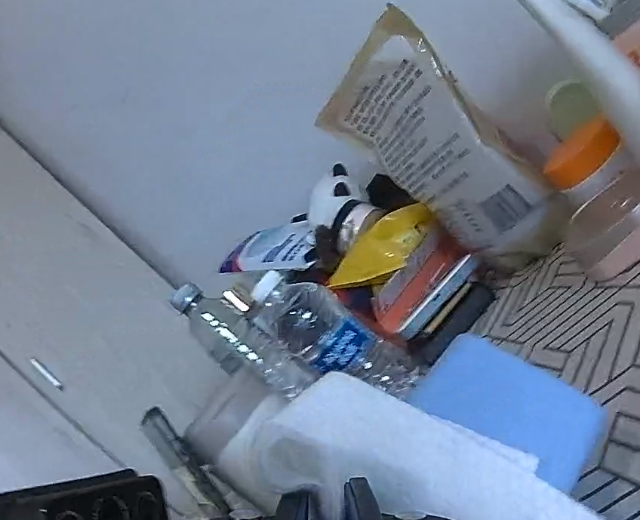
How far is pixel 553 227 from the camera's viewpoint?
0.416 metres

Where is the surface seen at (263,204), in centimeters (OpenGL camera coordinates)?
(-8.7, 8.6, -87.1)

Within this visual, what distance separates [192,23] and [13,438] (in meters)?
0.812

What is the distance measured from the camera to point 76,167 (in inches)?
43.65

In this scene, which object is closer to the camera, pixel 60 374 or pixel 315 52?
pixel 315 52

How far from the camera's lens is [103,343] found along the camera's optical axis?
110.6 cm

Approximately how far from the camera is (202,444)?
17.17 inches

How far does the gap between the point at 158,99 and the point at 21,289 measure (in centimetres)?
53.4

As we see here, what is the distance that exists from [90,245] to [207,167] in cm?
45.9

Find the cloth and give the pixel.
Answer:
[392, 448]

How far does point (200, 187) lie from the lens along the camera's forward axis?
0.930m

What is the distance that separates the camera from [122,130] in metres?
0.937

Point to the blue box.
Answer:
[520,403]

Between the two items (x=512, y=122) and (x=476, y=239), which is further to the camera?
(x=512, y=122)

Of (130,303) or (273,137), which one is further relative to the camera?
(130,303)

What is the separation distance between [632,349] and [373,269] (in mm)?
300

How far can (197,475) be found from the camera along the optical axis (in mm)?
426

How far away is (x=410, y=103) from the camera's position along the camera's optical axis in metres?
0.433

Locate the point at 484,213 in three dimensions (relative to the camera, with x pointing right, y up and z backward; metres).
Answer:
(0.130, 0.040, -0.436)
